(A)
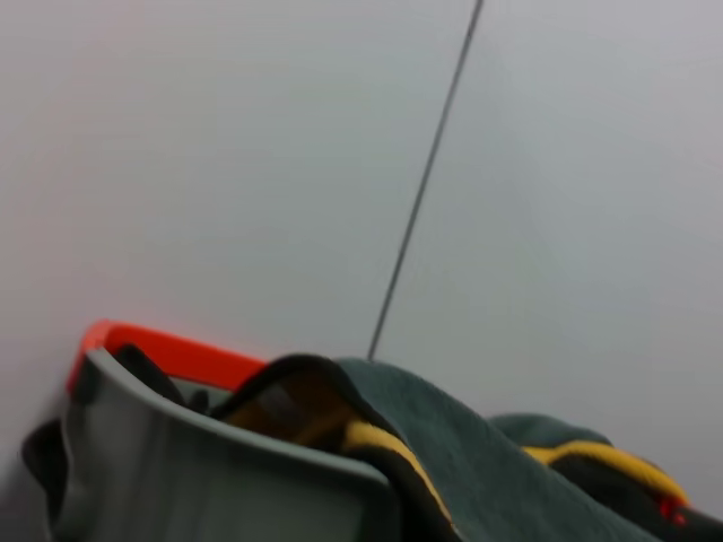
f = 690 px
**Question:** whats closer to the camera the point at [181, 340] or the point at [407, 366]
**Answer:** the point at [181, 340]

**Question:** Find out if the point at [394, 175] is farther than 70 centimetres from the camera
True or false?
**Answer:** false

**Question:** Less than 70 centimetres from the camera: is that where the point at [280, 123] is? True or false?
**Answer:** true

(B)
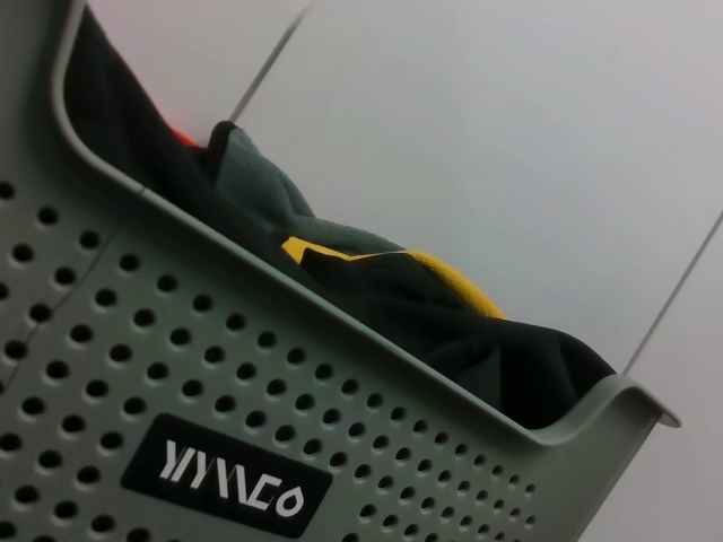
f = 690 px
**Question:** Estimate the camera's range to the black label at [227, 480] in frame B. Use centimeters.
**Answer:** about 18.1 centimetres

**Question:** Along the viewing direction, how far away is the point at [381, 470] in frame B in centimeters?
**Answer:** about 20.4 centimetres

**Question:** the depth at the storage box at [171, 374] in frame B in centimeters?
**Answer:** about 16.9 centimetres

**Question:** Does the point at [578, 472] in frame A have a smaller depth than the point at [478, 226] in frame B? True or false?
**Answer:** true

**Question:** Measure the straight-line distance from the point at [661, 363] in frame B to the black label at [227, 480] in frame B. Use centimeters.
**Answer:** about 54.3 centimetres

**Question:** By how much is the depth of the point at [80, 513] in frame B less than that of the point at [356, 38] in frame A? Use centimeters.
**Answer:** 30.2 centimetres

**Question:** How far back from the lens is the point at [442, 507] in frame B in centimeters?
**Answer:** about 22.0 centimetres

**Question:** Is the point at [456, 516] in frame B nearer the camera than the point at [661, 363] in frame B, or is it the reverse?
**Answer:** the point at [456, 516] in frame B

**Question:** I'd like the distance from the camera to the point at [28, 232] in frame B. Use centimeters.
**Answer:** about 15.1 centimetres

